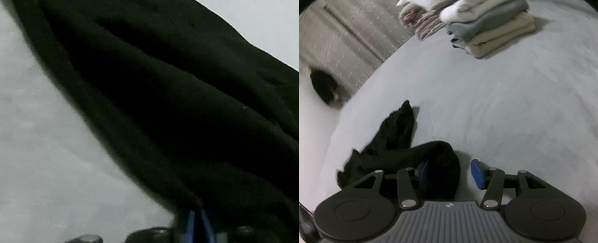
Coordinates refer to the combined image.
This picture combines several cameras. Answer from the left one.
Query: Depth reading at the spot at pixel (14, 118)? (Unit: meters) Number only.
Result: 0.136
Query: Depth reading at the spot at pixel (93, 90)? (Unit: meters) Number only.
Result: 0.159
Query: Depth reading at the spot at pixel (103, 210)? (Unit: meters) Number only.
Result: 0.138
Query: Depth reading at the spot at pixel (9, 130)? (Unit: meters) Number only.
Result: 0.132
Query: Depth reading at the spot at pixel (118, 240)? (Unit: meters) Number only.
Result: 0.134
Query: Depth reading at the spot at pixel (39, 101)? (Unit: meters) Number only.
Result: 0.147
